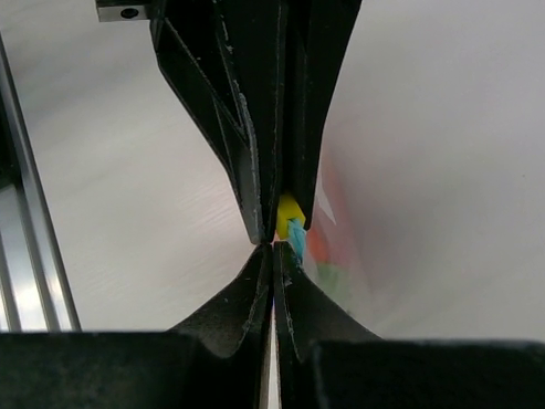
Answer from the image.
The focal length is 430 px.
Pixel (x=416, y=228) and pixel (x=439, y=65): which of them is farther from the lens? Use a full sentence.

Ranking pixel (x=416, y=228) and pixel (x=439, y=65) by depth, the farther comes out as pixel (x=439, y=65).

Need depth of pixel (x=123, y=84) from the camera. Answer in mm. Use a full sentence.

The depth of pixel (x=123, y=84) is 435 millimetres.

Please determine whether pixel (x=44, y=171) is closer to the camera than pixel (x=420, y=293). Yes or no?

No

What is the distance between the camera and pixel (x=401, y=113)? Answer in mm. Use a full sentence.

The depth of pixel (x=401, y=113) is 372 millimetres.

